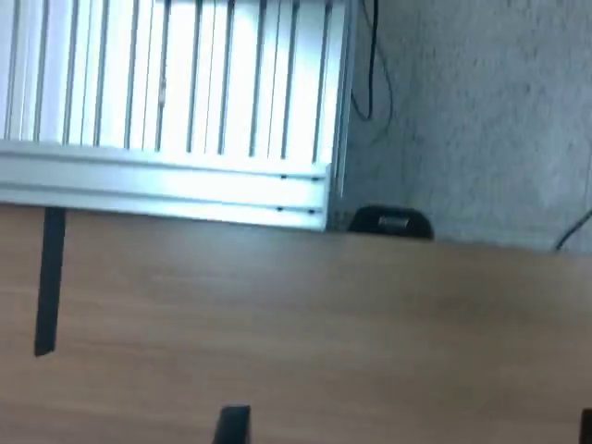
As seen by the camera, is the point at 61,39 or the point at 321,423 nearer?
the point at 61,39

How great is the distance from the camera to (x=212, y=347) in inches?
23.19

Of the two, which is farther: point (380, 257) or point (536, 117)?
point (536, 117)

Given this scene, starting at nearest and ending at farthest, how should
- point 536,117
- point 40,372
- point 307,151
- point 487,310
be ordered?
point 307,151, point 487,310, point 40,372, point 536,117

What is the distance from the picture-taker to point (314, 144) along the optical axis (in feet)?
1.711

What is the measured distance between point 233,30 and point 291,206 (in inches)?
6.80

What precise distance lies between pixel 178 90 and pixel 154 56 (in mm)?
38

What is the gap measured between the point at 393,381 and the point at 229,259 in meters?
0.207

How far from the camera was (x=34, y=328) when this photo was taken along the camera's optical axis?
1.994 ft

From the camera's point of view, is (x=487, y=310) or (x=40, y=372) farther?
(x=40, y=372)

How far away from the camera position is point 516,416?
0.559m

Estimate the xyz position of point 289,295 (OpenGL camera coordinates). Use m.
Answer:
(-0.006, -0.074, -0.581)

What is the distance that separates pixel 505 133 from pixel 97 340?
3.269 ft

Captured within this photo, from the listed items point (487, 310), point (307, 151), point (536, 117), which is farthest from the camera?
point (536, 117)

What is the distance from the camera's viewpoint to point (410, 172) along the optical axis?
1279 mm

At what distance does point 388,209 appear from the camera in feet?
2.915

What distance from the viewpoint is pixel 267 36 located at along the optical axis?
52.5 centimetres

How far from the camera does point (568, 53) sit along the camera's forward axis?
1.249 meters

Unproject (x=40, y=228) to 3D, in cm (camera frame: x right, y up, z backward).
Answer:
(-26.9, -0.4, -60.4)

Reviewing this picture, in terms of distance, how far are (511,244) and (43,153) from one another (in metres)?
1.021

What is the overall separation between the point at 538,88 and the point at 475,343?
0.882 meters

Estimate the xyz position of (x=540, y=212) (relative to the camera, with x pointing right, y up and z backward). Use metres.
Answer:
(0.539, 0.025, -1.253)

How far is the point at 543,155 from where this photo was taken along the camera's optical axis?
4.112 feet
